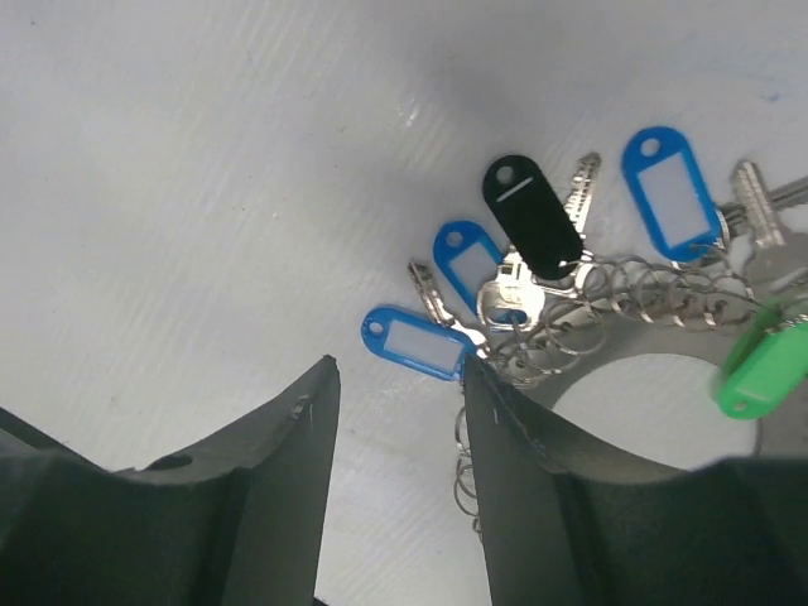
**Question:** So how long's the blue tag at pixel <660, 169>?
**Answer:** 5.0 cm

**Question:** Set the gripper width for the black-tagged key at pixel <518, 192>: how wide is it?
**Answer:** 2.1 cm

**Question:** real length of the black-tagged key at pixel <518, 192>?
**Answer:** 4.8 cm

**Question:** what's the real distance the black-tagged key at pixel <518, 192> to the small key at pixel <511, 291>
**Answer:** 3.7 cm

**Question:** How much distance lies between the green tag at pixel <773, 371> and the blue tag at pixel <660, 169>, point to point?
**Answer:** 8.5 cm

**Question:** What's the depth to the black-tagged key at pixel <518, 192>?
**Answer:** 17.4 cm

